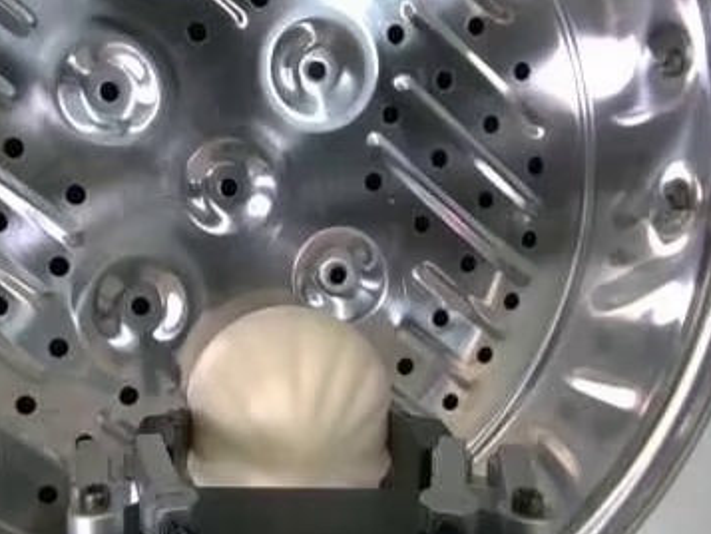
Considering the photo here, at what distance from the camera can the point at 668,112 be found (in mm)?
224

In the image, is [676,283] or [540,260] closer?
[676,283]

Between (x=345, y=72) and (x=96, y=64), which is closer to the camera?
(x=96, y=64)

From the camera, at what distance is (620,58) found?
237mm

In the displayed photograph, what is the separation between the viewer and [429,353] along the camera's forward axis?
254mm

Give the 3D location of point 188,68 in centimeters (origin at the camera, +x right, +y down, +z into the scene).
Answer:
(-5.6, -6.6, 21.6)

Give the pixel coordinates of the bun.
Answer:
(285, 395)

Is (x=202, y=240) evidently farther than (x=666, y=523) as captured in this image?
No

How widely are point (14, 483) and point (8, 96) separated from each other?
5.17 inches

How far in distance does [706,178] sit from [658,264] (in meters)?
0.03

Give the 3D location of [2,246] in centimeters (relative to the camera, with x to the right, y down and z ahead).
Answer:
(-11.6, -0.7, 20.2)

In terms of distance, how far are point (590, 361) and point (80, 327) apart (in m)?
0.18

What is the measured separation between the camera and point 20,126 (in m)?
0.20

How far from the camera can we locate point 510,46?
250mm

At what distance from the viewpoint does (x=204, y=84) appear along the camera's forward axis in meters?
0.22

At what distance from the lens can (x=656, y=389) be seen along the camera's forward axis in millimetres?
213

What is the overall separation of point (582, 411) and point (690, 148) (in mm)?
92

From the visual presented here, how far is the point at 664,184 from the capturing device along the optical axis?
0.23 meters
